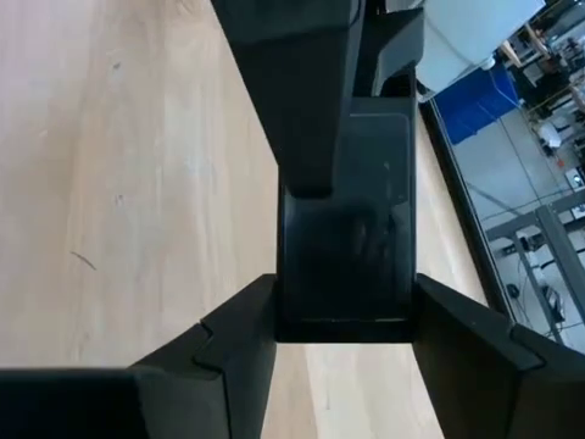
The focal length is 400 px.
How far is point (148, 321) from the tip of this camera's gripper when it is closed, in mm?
125

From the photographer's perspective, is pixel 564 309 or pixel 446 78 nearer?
pixel 446 78

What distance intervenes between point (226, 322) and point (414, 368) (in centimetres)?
28.6

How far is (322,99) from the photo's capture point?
87mm

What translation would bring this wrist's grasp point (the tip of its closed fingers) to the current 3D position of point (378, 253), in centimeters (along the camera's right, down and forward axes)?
(0.8, -1.1, -1.2)

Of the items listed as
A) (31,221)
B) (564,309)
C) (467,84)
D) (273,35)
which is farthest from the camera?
(467,84)

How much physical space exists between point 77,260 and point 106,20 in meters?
0.169

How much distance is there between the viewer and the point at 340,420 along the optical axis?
0.807ft

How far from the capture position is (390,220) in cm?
9.8

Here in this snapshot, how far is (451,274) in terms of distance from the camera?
43.0 centimetres

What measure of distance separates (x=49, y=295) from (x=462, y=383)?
0.169 metres

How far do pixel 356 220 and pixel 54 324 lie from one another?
144 mm

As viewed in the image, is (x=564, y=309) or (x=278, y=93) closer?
(x=278, y=93)

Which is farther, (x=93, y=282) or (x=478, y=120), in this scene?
(x=478, y=120)

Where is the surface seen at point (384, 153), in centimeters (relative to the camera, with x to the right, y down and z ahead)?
(2.3, -1.7, 9.9)

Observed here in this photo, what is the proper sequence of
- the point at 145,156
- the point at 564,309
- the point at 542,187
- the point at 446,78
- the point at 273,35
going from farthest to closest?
the point at 542,187 > the point at 564,309 > the point at 446,78 > the point at 145,156 > the point at 273,35

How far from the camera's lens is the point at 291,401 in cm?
22.9

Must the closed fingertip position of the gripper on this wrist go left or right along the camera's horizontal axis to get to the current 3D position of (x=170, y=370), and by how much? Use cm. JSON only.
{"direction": "left", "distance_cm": 3.1}

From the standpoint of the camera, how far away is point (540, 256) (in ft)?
9.218

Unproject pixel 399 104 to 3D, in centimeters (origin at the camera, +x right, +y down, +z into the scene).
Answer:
(2.7, -2.9, 10.0)

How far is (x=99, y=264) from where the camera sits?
0.629 ft

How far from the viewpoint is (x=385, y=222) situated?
0.097 meters

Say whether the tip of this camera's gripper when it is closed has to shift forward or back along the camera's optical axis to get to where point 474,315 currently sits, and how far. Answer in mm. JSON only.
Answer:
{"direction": "back", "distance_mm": 32}

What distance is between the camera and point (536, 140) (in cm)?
498.8

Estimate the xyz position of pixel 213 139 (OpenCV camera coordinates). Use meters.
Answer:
(-0.055, -0.056, 0.279)
